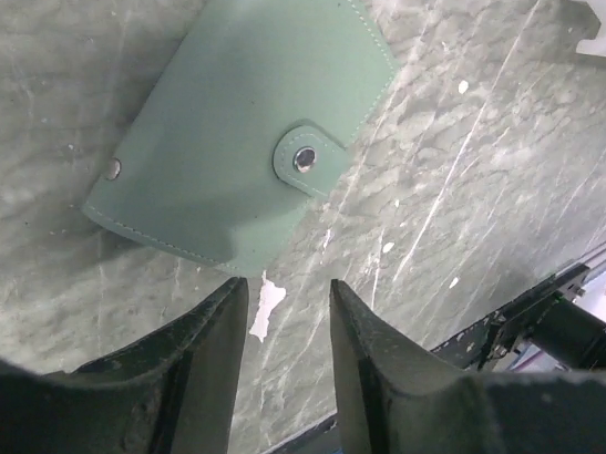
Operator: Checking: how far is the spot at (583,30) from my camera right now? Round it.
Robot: 11 inches
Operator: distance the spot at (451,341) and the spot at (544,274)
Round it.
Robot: 6 inches
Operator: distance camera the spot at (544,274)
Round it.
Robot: 18 inches
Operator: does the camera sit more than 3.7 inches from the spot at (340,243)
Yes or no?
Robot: Yes
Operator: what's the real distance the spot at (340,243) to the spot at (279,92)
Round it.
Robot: 4 inches
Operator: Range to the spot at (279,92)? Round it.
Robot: 6 inches
